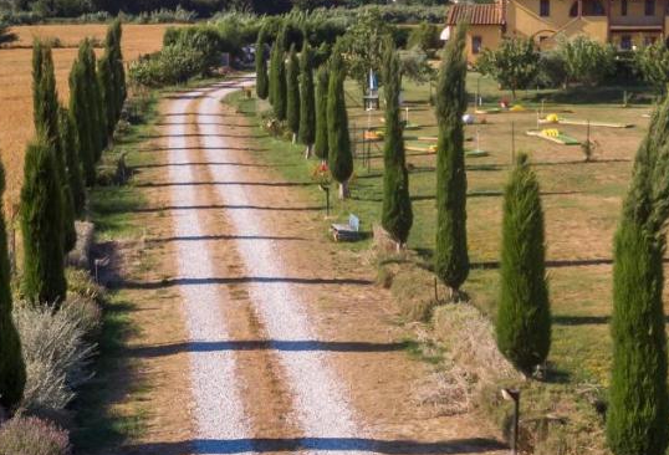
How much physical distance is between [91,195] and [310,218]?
23.4 feet

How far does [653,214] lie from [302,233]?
16.3 metres

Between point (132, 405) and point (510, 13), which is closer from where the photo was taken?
point (132, 405)

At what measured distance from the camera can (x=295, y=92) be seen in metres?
43.7

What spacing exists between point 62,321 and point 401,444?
221 inches

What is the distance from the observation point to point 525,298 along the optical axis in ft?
47.4

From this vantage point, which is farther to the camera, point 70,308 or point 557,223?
point 557,223

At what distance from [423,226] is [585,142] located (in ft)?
49.9

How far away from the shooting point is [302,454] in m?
13.4

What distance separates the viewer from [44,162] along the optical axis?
17.7m

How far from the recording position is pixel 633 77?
198ft

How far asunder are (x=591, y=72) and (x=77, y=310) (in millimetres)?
43342

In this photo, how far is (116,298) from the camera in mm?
21082

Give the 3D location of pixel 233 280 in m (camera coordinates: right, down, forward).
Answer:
(-1.87, 0.99, 22.20)

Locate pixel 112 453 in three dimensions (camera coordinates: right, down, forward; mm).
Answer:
(-2551, 2613, 13817)

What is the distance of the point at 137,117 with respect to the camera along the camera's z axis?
54.1 metres

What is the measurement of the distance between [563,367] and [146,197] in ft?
59.8

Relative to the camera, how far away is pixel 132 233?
27.1 meters

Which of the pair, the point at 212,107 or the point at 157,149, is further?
the point at 212,107

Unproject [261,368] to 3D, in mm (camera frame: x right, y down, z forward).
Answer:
(-1016, 1996, 16723)

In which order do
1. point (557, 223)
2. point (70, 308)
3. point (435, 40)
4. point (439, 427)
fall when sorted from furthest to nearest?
point (435, 40), point (557, 223), point (70, 308), point (439, 427)

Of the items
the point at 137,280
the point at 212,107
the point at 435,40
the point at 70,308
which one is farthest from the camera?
the point at 435,40

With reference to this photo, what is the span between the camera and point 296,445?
44.9ft
